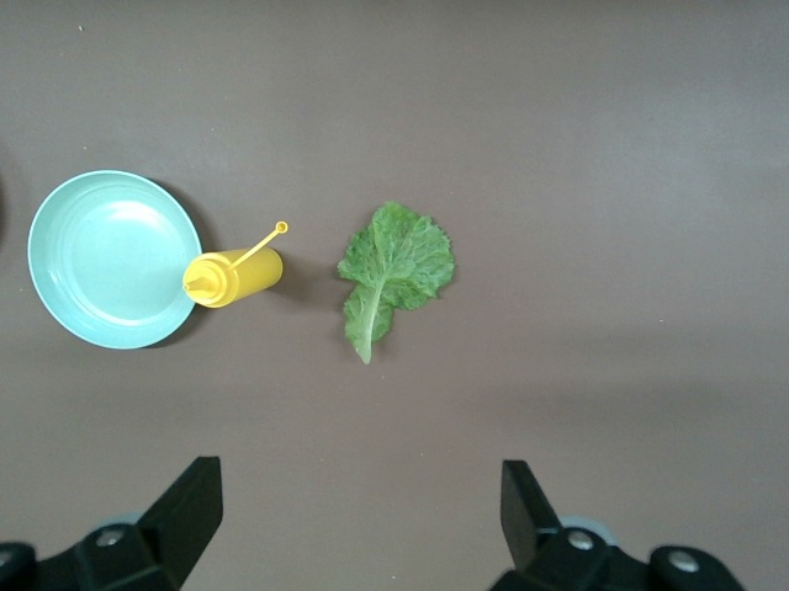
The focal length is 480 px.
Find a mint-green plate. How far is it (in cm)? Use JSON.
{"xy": [114, 245], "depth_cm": 54.1}
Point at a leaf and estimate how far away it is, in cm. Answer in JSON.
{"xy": [398, 261], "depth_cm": 52.2}
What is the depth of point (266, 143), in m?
0.525
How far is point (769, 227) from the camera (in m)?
0.518
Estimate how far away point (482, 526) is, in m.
0.582
